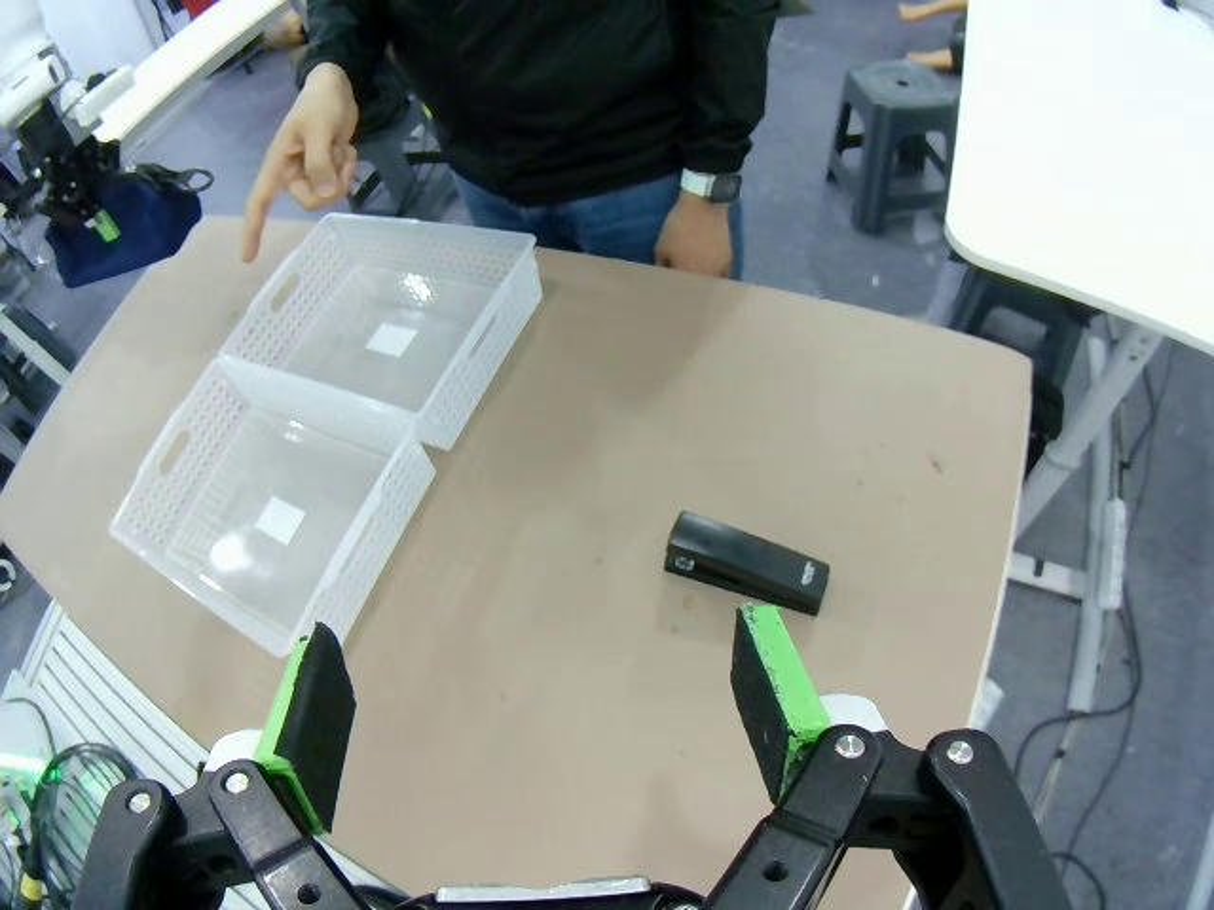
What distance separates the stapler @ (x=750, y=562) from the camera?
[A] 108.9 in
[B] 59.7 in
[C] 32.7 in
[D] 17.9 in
D
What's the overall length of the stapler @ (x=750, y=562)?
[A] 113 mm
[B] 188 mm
A
